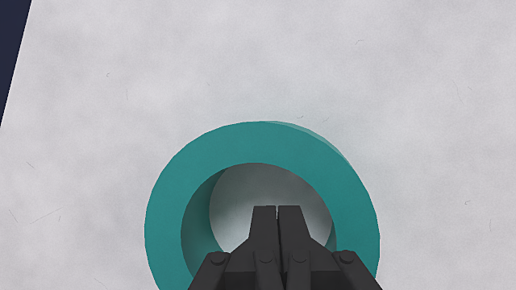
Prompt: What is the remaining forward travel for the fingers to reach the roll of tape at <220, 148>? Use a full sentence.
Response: Only counting the approach direction, the roll of tape at <220, 148> is forward of the fingertip plane by 4.2cm.

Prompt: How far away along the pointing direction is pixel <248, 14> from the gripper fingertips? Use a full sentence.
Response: For the fingertips to be even with pixel <248, 14>, the arm must advance 12.0cm.

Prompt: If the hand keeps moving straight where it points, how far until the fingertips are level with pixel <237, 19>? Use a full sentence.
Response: In the gripper's forward direction, the gap from the tips to pixel <237, 19> measures 12.0cm.

